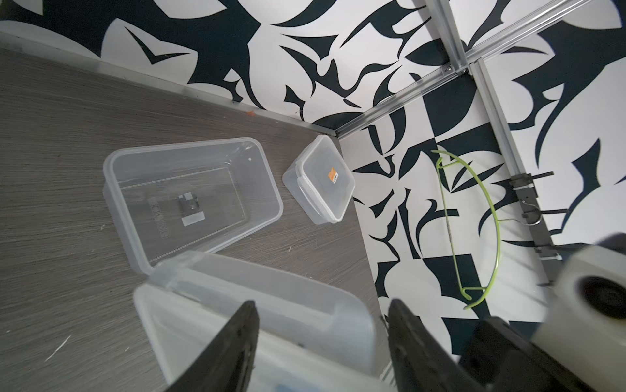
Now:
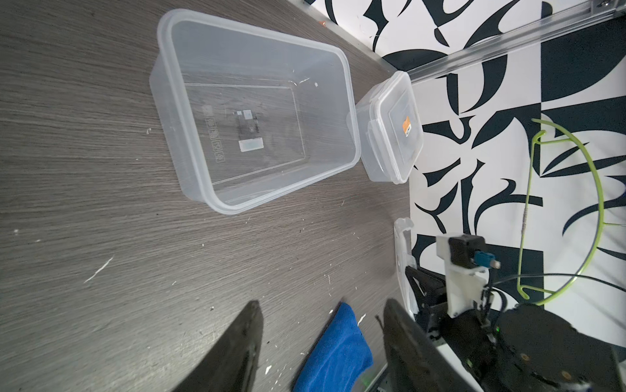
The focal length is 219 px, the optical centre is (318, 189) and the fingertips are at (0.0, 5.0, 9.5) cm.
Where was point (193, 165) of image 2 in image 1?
[132, 247]
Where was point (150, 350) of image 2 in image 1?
out of view
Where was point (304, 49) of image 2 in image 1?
[223, 146]
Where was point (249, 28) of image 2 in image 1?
[173, 146]
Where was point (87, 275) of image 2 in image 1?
[48, 354]
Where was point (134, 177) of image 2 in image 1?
[90, 265]
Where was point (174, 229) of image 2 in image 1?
[126, 301]
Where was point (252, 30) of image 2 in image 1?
[175, 147]
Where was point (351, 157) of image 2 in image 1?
[278, 211]
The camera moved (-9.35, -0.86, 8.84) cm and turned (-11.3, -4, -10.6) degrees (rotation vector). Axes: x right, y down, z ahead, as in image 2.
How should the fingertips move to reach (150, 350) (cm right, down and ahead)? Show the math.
Match in image 1: out of view, so can't triangulate
Depth by eye ≈ 21.5 cm
Right of the camera ≈ -16.6 cm
Down from the camera ≈ 14.9 cm
Offset = (right, down, depth) - fingertips = (-16.6, 14.9, 21.5) - (0.0, 5.0, 9.5) = (-16.6, 9.9, 12.0) cm
Between the fingers? no
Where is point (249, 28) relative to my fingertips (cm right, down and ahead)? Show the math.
Match in image 1: (173, 146)
Lens distortion: small
Corrected for the turn = (173, 146) rotated by (11.3, 4, 10.6) degrees = (199, 76)
Shift in x = 199 - 249 = -50 px
Pixels from centre = 199 - 318 = -119 px
Depth = (focal length · move right - pixels from centre · move ahead) / shift = (219 · (-9.35) - (-119) · 8.84) / (-50) = (-2047.65 - (-1051.96)) / (-50) = -995.69 / (-50) = 19.9 cm
Right of the camera ≈ -6.3 cm
Down from the camera ≈ -13.6 cm
Offset = (right, down, depth) - fingertips = (-6.3, -13.6, 19.9) - (0.0, 5.0, 9.5) = (-6.3, -18.6, 10.4) cm
Between the fingers? no
